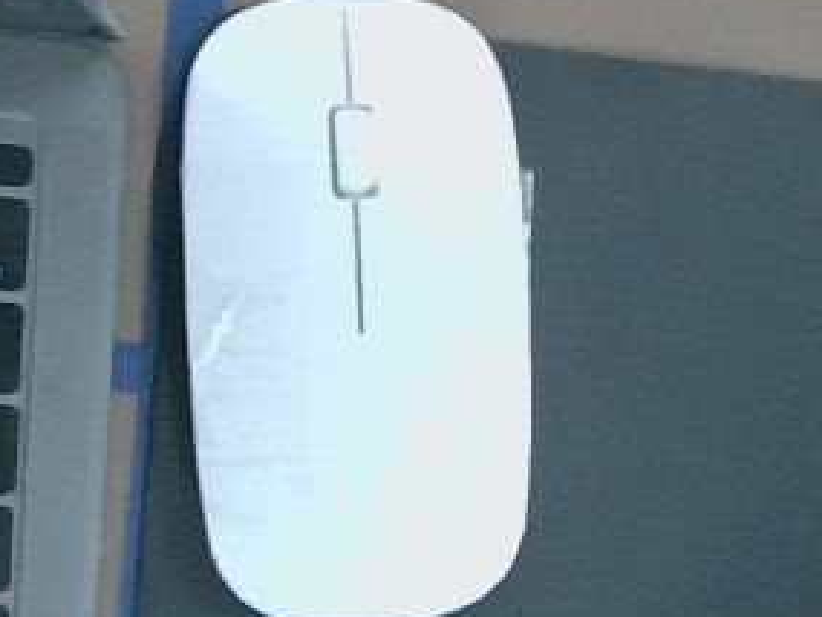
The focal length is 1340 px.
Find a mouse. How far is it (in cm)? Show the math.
Position in the image: (356, 269)
Endpoints: (187, 316), (530, 304)
Size in pixels = sqrt((530 - 187)^2 + (316 - 304)^2) = 343 px
Actual size ≈ 6.2 cm
Distance = focal length * actual size / size in pixels = 1340 * 6.2 / 343 = 24.2 cm
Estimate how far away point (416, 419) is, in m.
0.244
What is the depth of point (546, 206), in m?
0.245
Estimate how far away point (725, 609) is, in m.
0.260
